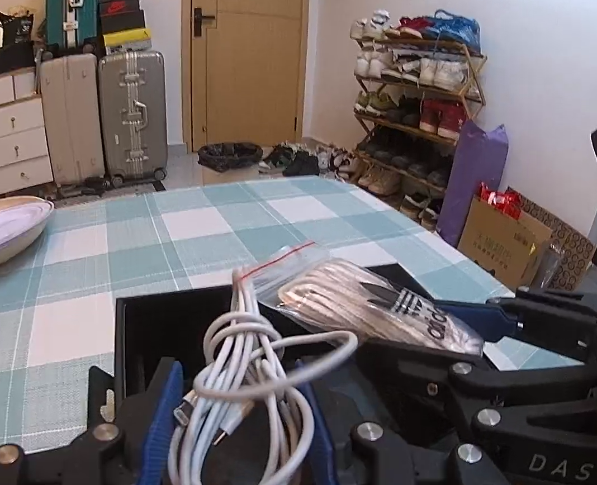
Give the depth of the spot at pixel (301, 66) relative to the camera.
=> It's roughly 2.421 metres from the lens.
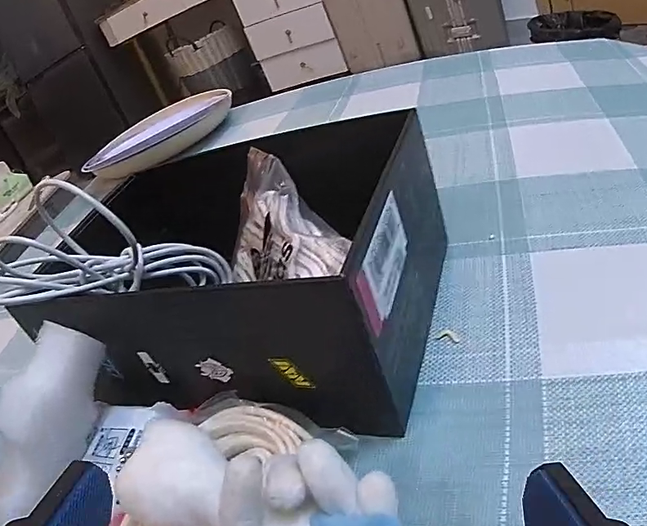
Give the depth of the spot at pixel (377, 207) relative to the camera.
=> It's roughly 0.158 metres from the lens.
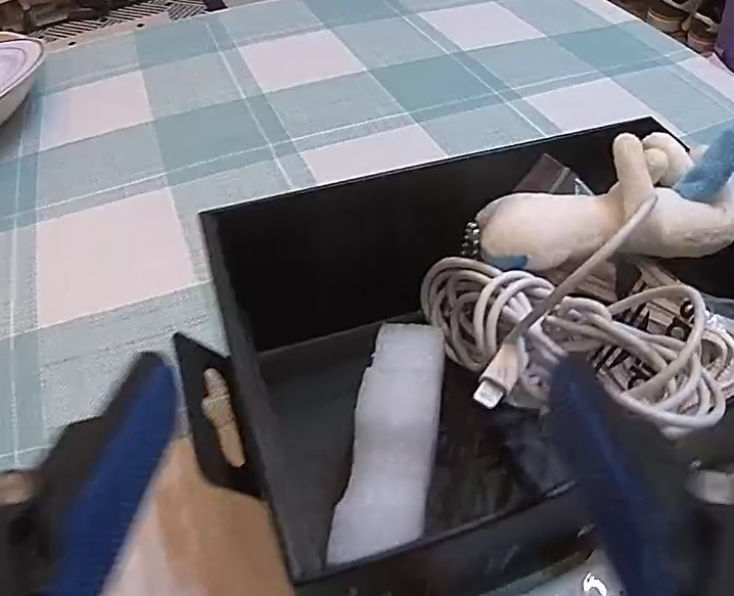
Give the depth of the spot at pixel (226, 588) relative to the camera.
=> It's roughly 0.182 metres from the lens.
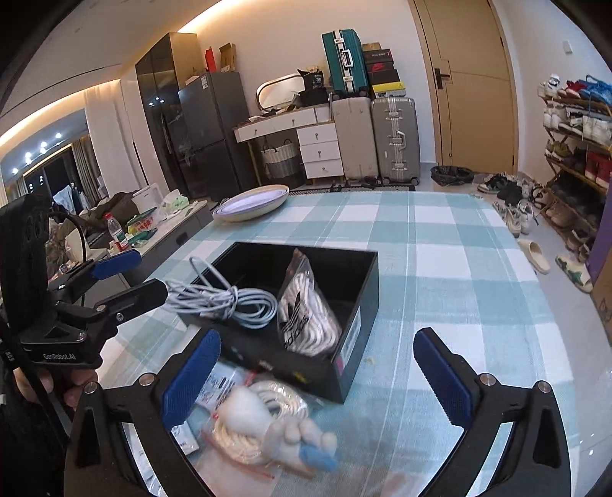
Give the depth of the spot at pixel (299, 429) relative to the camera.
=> It's roughly 0.122 metres from the lens.
